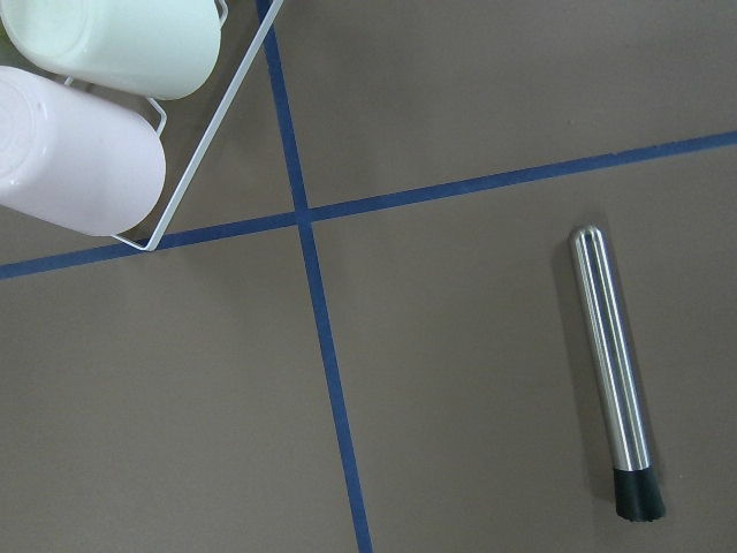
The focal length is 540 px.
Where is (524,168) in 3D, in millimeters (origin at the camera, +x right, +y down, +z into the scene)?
(114, -81, 392)

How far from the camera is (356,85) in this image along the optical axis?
15.27 inches

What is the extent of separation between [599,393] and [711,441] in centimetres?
9.5

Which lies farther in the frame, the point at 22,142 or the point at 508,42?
the point at 508,42

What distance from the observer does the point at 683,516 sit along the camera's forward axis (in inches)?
15.67

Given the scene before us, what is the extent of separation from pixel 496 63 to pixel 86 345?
0.36 meters

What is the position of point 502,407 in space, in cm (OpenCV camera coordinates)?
(9.8, 9.4, 39.3)

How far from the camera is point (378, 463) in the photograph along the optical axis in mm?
390

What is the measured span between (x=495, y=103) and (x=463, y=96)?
24mm

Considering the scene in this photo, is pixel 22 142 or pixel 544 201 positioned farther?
pixel 544 201

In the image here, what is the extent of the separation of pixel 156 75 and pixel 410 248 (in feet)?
0.65

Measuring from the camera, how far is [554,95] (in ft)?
1.29

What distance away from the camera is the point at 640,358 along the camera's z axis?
0.40 meters

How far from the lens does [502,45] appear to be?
391mm

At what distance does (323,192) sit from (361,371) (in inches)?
5.22

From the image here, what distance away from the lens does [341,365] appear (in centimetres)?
38.9

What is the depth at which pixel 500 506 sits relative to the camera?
0.39 metres

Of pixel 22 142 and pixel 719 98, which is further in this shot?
pixel 719 98

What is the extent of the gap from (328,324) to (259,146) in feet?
0.45

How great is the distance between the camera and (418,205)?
1.280 feet

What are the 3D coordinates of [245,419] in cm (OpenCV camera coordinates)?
(-8.9, 10.1, 38.7)
